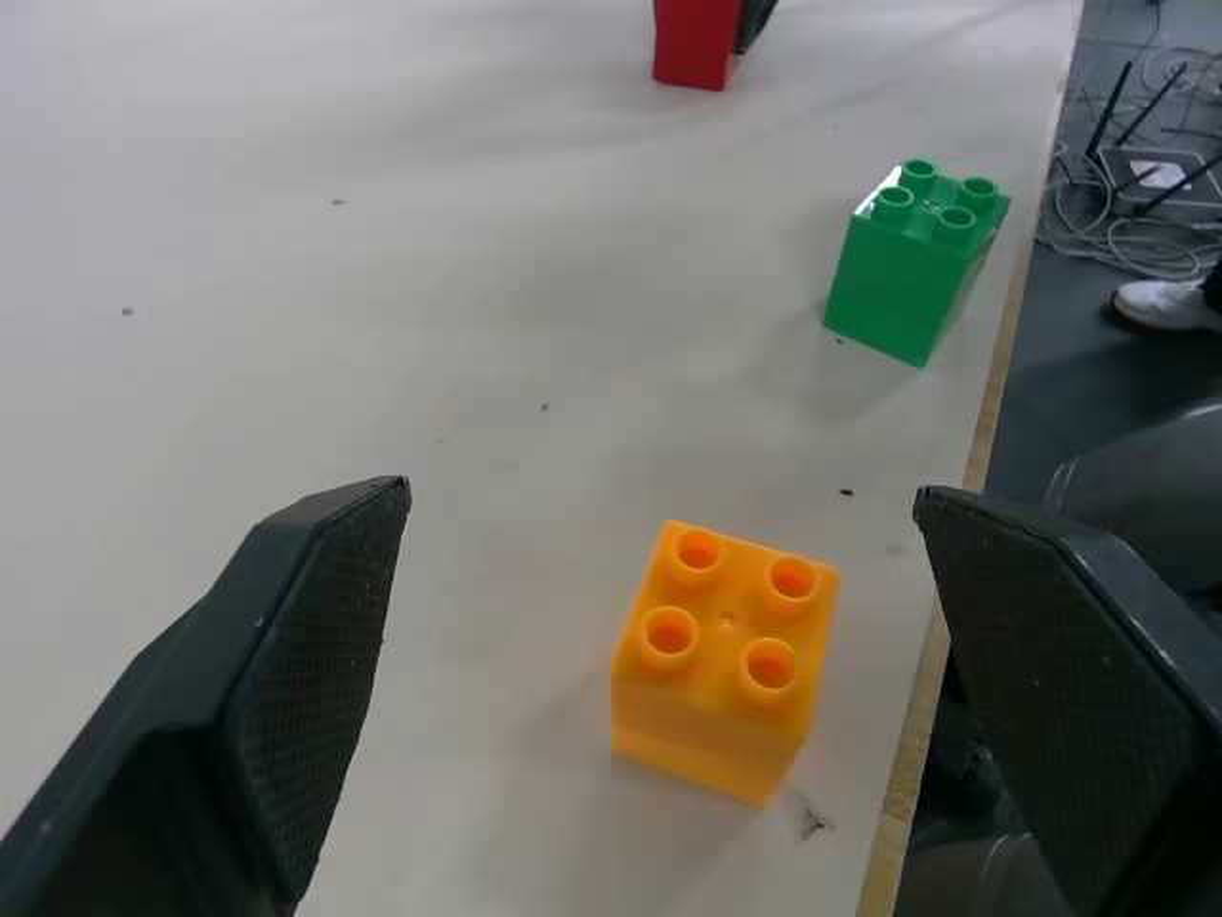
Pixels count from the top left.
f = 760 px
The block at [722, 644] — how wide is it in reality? About 3.2 centimetres.
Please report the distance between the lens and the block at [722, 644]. About 12.4 centimetres.
